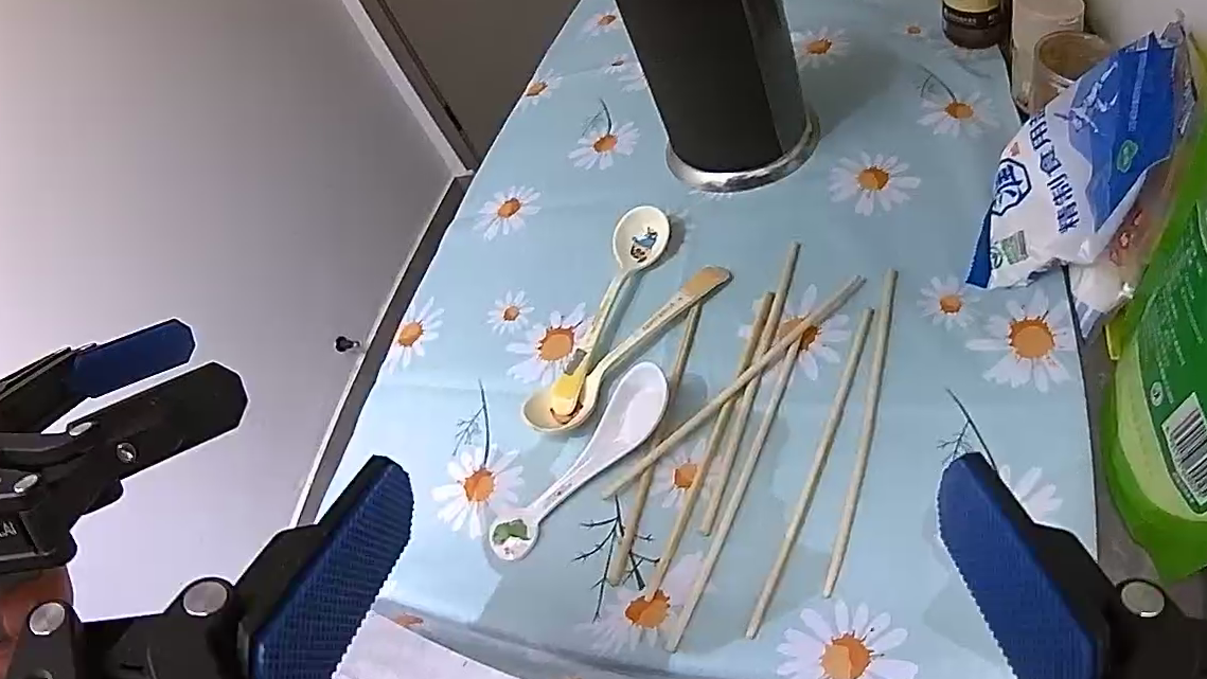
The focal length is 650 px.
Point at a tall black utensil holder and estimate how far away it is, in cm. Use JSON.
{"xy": [714, 58], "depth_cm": 38.8}
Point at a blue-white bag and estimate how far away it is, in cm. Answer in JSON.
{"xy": [1094, 164], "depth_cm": 29.0}
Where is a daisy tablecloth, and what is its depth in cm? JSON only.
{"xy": [892, 651], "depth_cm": 24.7}
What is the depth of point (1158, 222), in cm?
24.0
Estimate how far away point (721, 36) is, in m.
0.376
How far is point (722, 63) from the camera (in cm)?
39.1
